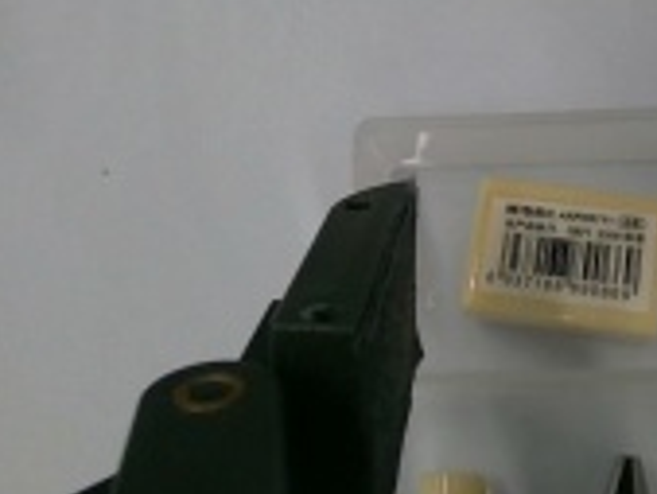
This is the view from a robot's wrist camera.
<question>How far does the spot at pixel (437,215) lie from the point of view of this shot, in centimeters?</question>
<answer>It's 15.5 centimeters away.</answer>
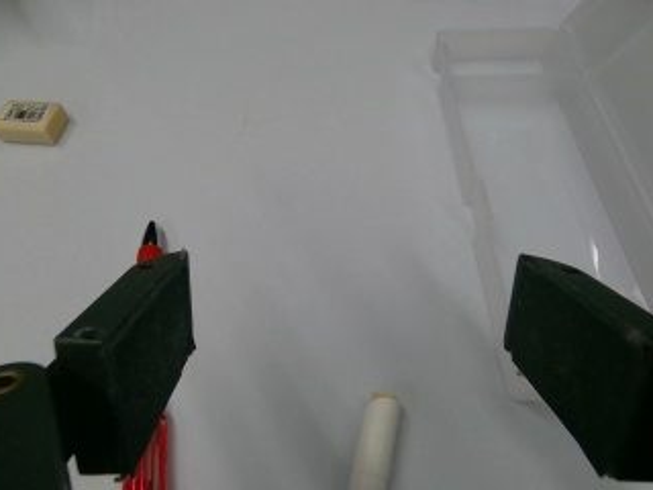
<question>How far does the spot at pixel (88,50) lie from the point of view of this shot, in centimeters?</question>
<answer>It's 29.4 centimeters away.</answer>
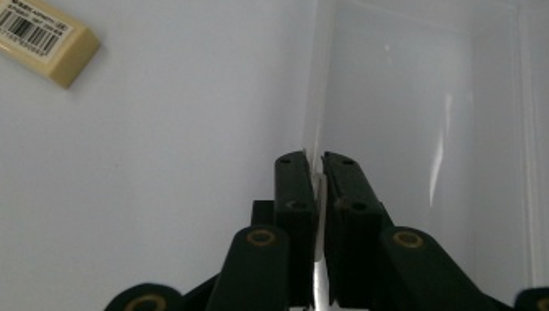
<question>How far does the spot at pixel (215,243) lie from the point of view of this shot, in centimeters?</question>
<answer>It's 12.3 centimeters away.</answer>
